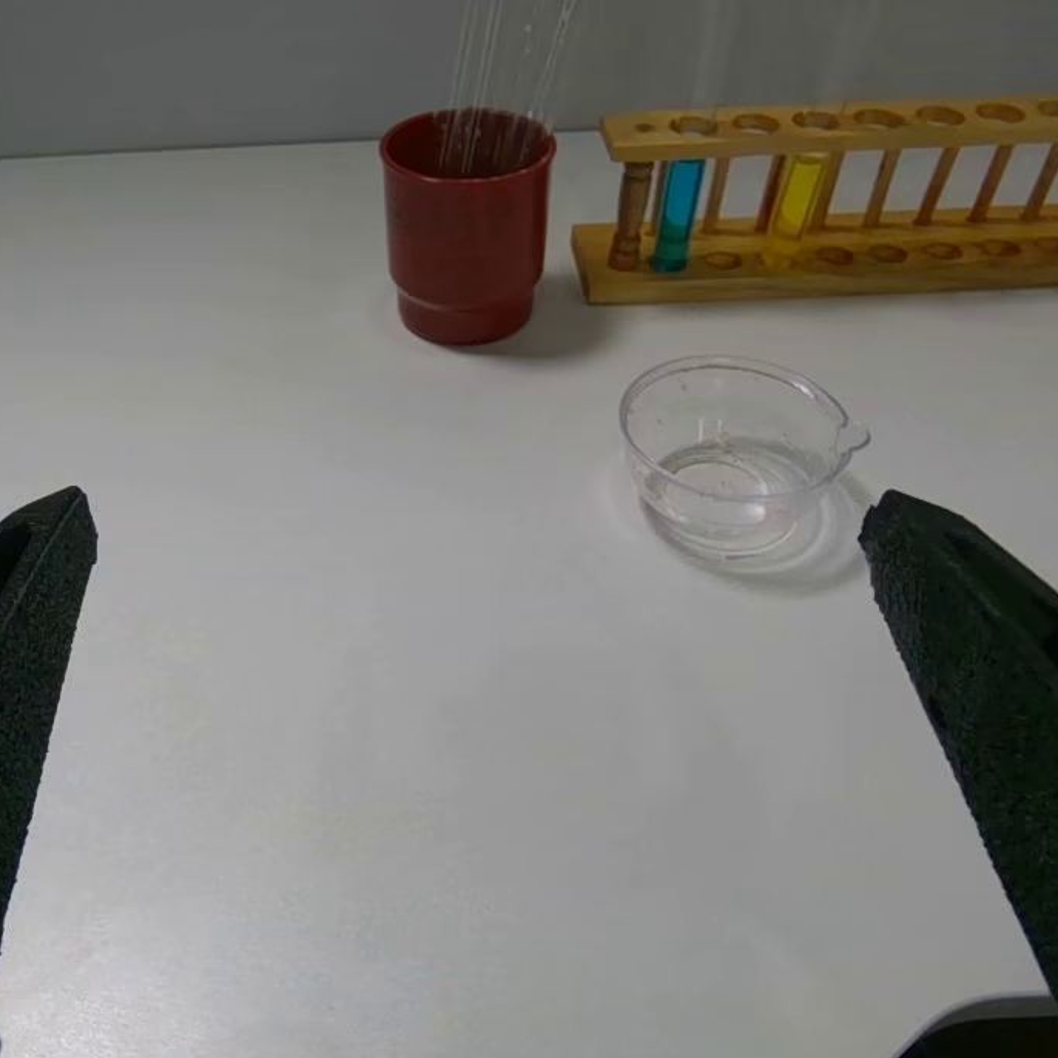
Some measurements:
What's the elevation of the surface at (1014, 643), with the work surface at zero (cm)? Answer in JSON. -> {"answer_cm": 21.0}
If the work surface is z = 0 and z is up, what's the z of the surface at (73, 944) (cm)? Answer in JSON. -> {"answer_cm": 0.0}
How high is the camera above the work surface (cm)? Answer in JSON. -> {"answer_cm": 28.8}
